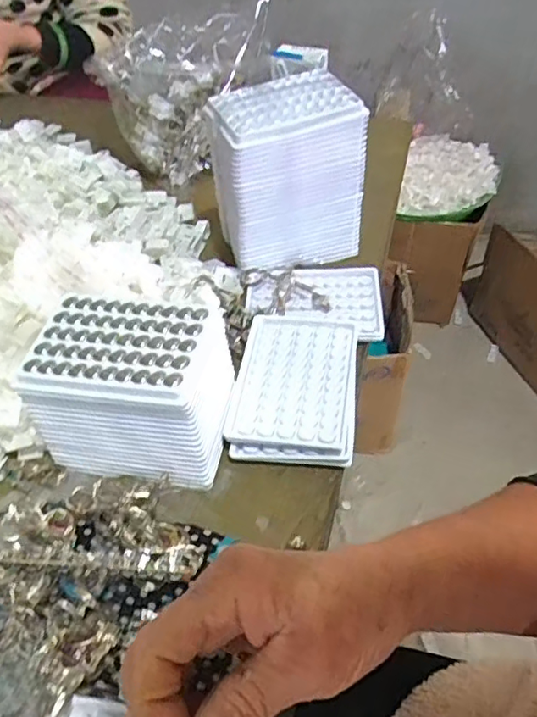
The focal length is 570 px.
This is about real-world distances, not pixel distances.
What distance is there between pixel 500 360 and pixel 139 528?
47.31 inches

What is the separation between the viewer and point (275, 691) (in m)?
0.21

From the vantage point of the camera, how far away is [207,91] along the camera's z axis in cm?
72.4

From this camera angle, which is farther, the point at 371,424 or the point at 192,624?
the point at 371,424

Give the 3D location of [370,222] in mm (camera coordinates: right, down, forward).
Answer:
(133, -177, 741)

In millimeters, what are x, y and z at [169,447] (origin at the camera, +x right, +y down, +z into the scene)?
(-71, 64, 410)

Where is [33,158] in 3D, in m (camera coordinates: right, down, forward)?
(-0.296, -0.252, 0.716)

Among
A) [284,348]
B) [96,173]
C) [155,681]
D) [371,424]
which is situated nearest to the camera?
[155,681]

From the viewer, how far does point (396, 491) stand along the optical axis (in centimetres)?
122.9

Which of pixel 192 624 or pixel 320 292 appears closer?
pixel 192 624

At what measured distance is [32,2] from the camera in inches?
39.67

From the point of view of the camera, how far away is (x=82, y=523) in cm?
41.4

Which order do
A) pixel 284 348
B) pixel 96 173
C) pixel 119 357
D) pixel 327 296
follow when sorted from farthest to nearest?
pixel 96 173 > pixel 327 296 > pixel 284 348 > pixel 119 357

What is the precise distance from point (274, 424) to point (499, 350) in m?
1.09

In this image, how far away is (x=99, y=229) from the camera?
61.8 centimetres

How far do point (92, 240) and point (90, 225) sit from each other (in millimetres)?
16

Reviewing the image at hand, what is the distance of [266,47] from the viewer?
2.446ft

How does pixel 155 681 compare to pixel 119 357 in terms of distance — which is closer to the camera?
pixel 155 681

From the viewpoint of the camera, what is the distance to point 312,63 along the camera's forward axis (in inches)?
28.56

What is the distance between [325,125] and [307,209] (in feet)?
0.27

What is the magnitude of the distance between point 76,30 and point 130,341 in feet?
2.90

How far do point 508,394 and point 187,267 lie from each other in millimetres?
1044

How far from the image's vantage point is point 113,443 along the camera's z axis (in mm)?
418
